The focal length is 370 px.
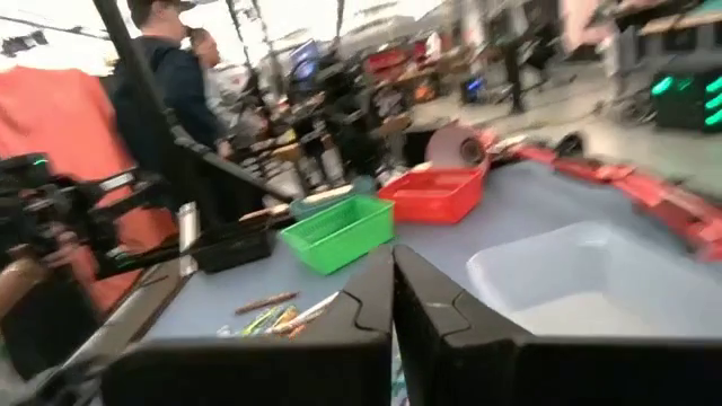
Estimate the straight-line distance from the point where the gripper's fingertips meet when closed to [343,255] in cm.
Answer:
43.9

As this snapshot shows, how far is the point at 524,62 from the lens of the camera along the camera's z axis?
3880 mm

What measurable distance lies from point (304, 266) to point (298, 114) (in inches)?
9.40

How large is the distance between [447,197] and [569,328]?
10.47 inches

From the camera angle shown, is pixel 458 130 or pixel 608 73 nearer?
pixel 458 130

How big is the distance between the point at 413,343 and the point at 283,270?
0.505 metres

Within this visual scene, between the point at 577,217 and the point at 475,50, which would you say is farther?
the point at 475,50

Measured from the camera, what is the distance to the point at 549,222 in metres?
0.468

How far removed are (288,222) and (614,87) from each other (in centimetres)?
400.1

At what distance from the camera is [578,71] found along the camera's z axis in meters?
3.793

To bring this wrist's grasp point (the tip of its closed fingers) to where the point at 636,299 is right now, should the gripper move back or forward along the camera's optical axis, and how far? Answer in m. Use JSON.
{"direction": "forward", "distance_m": 0.188}

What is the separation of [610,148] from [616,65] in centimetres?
133.0

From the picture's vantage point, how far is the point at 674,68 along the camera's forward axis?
274.5cm

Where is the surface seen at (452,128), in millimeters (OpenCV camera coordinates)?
(177, -140, 711)

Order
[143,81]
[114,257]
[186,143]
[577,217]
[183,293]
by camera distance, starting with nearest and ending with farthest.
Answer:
[577,217], [183,293], [143,81], [186,143], [114,257]

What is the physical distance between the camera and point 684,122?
274.9 cm

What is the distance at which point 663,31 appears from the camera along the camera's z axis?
289.2 cm

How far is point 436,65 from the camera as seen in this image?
403.8 cm

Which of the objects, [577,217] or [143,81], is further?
[143,81]

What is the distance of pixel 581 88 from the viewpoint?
12.455 ft

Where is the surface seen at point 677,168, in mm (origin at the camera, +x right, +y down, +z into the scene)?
(1840, -184, 2124)

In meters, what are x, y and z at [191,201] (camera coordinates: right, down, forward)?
(-0.350, 0.002, 0.758)

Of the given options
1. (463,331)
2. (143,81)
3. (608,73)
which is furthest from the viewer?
(608,73)

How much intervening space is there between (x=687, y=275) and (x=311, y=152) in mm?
491

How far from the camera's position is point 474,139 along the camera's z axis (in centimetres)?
70.7

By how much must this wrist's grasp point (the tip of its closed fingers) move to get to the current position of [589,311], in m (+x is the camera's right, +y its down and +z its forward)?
(0.185, 0.077, 0.204)

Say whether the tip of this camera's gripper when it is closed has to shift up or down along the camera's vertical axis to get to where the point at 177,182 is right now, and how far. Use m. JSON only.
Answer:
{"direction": "up", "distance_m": 0.055}
